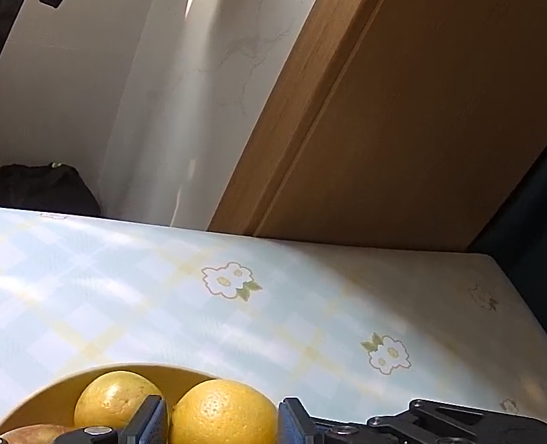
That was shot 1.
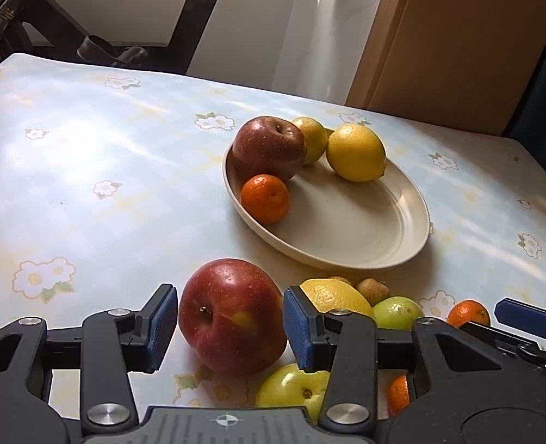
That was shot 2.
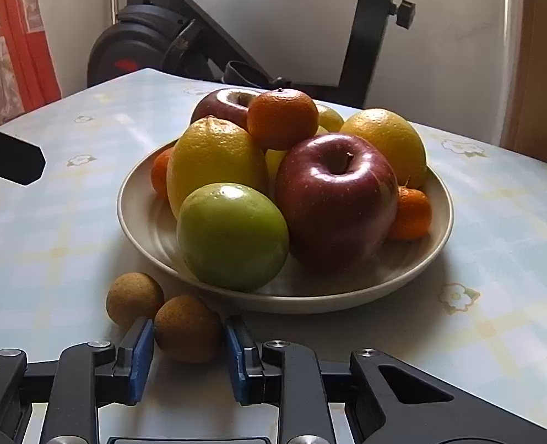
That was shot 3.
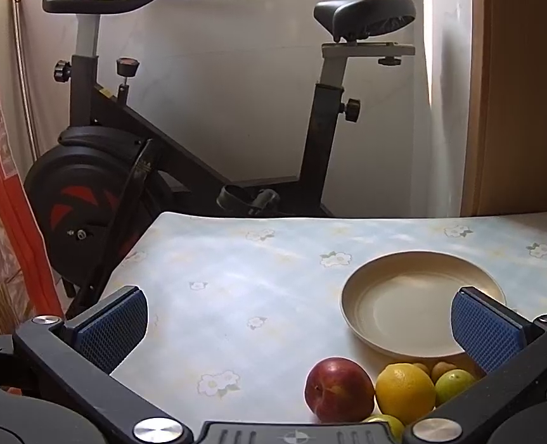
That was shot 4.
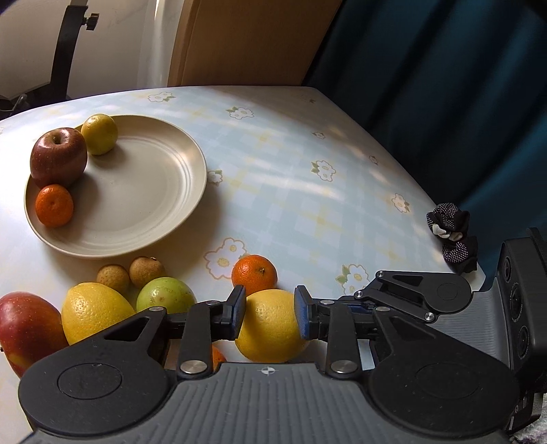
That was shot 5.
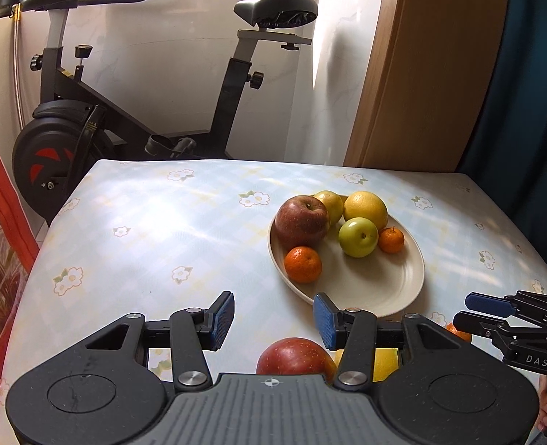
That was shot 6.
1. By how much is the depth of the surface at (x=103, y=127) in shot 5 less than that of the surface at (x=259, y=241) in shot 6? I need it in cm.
11.8 centimetres
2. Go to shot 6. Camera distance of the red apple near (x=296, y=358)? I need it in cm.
17.2 centimetres
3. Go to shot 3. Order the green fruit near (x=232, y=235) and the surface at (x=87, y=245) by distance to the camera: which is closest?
the green fruit near (x=232, y=235)
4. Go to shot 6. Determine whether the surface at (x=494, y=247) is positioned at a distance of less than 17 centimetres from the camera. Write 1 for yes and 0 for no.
0
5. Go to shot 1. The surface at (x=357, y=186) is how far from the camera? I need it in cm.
45.5 centimetres
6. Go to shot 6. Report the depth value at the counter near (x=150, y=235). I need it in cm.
32.0 centimetres
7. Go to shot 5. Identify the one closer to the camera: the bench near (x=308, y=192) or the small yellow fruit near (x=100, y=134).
the small yellow fruit
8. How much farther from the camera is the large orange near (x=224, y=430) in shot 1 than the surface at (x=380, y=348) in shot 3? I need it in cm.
3.7 centimetres
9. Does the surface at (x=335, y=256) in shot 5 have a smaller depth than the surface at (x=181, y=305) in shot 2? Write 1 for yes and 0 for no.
0
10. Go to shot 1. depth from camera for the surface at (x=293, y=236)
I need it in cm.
47.1 centimetres
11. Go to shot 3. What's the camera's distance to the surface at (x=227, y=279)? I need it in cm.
16.5 centimetres
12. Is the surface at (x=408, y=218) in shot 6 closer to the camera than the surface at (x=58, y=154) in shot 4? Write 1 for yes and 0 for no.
1
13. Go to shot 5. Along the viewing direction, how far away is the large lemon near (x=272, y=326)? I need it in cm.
14.3 centimetres
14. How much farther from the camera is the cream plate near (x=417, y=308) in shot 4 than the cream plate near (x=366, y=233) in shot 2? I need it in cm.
18.2 centimetres
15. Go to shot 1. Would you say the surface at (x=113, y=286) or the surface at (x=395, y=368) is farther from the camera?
the surface at (x=395, y=368)
